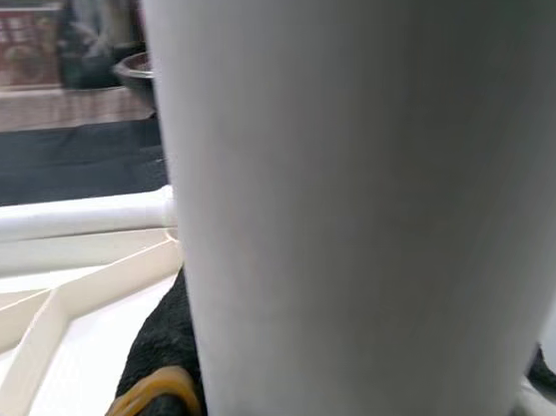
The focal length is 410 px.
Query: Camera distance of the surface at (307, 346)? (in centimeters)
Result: 6 cm
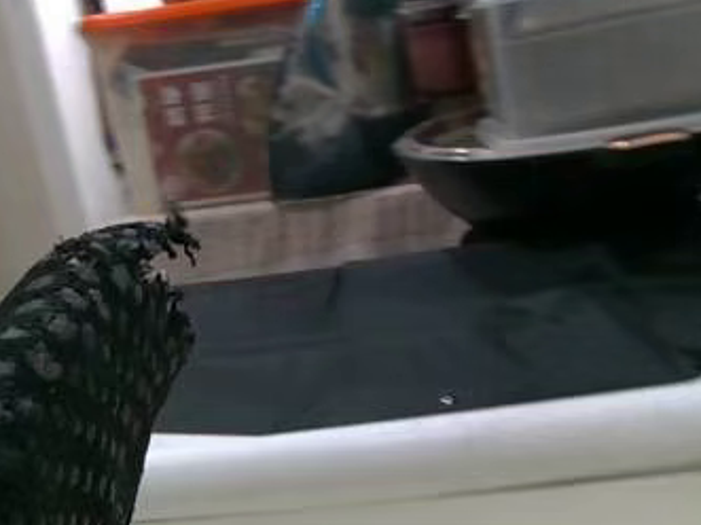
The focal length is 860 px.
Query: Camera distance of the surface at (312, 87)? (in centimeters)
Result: 107 cm
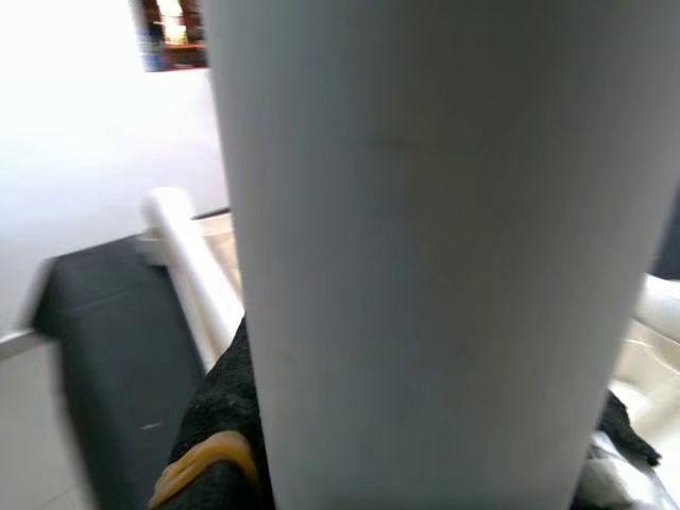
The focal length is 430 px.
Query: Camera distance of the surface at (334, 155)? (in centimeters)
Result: 5 cm
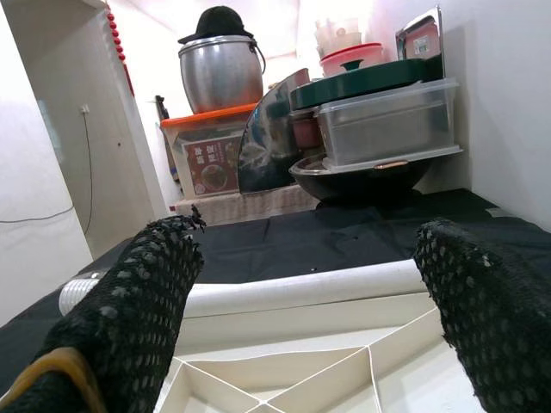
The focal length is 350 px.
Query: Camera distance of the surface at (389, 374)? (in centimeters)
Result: 28 cm
